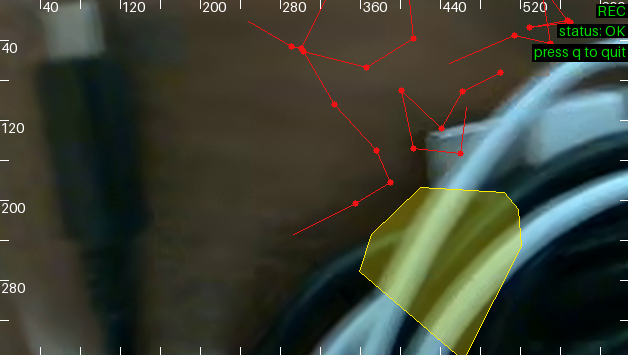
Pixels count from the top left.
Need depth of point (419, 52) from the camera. 0.089 m.
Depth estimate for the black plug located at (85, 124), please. 0.079 m.
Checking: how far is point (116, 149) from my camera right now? 0.081 m.
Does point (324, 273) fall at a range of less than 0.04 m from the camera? No.
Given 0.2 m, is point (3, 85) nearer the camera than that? Yes.
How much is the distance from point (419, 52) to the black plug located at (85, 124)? 0.043 m.
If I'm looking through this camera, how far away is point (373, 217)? 0.092 m.
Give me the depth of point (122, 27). 0.081 m.
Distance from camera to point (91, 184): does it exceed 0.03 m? Yes.
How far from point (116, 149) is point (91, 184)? 0.005 m.
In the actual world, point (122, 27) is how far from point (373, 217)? 0.040 m.
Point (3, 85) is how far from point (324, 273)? 0.047 m.
